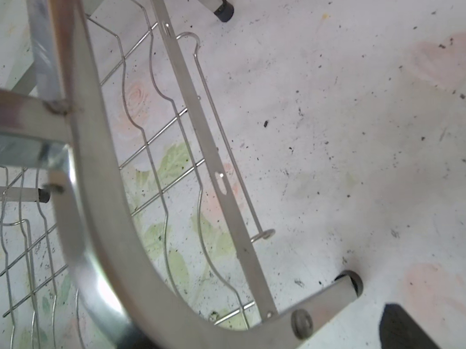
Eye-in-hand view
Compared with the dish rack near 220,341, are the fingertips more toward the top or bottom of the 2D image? The fingertips are closer to the top edge than the dish rack near 220,341.
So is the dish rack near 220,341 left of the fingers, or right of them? The answer is left.
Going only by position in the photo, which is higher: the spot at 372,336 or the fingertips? The fingertips are higher in the photo.
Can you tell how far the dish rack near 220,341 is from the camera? Approximately 0.082 m.
